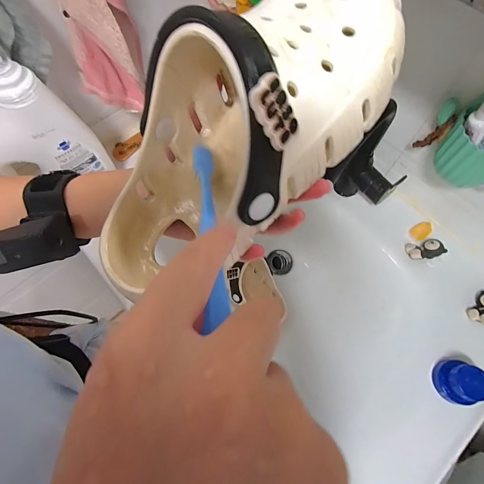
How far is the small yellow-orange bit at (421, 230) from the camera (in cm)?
54.5
